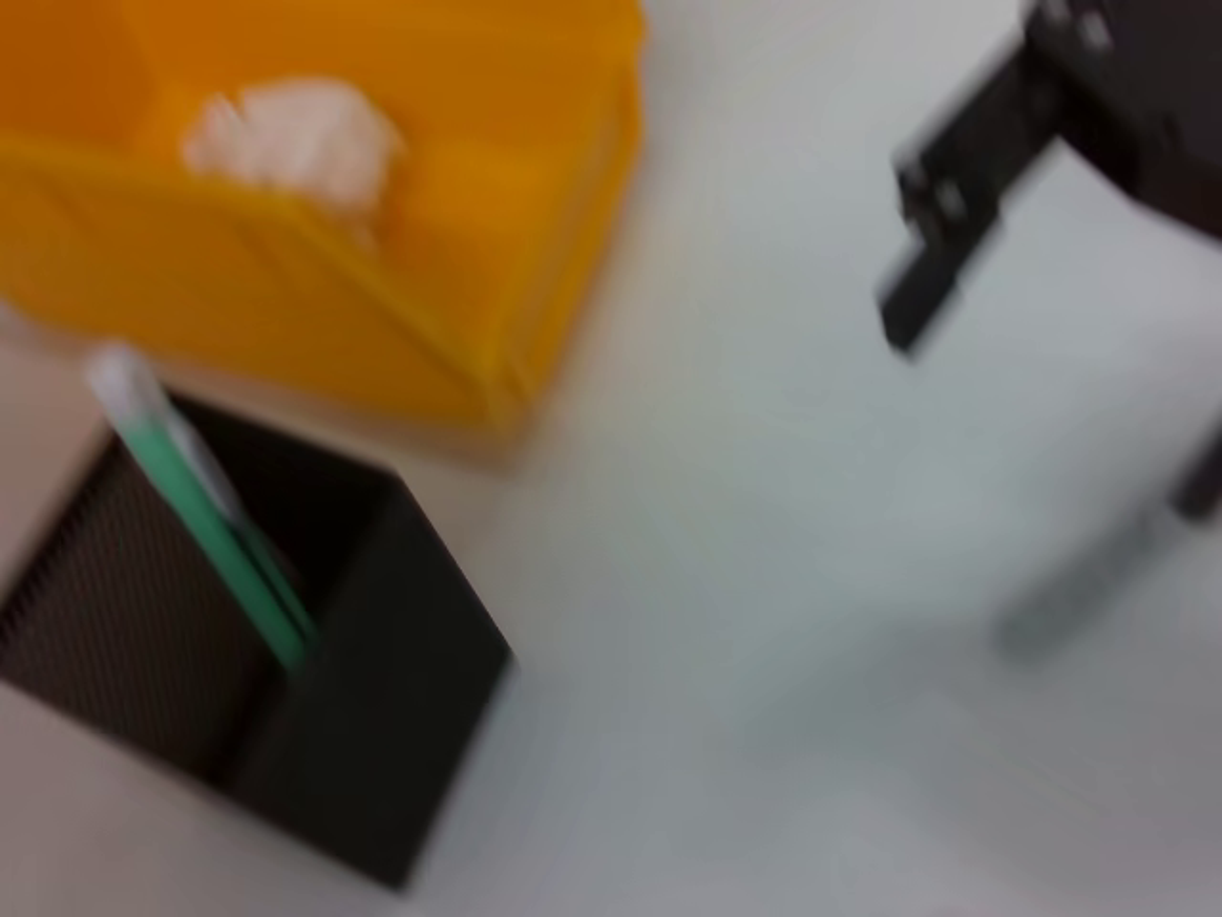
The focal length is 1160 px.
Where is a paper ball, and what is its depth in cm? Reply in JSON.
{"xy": [296, 146], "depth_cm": 37.9}
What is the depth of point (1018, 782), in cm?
30.3
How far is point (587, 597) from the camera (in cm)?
34.7
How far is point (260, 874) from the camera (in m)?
0.322
